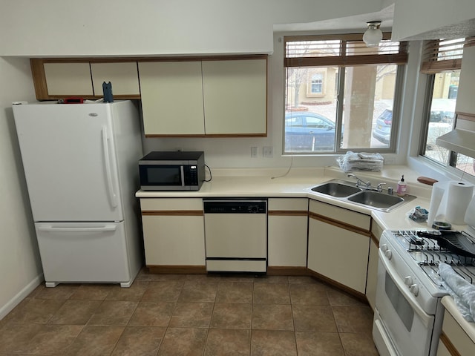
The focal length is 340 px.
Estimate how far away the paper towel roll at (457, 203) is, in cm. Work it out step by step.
Edges: (461, 182), (455, 224)
Actual span ≈ 27.0 cm
Span in pixels = √((461 - 455)² + (224 - 182)²) = 42 px
Depth = focal length · actual span / span in pixels = 340 · 27.0 / 42 = 218.6 cm
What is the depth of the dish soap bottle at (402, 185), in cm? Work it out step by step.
Edges: (403, 174), (400, 195)
Actual span ≈ 17.6 cm
Span in pixels = √((403 - 400)² + (195 - 174)²) = 21 px
Depth = focal length · actual span / span in pixels = 340 · 17.6 / 21 = 285.0 cm
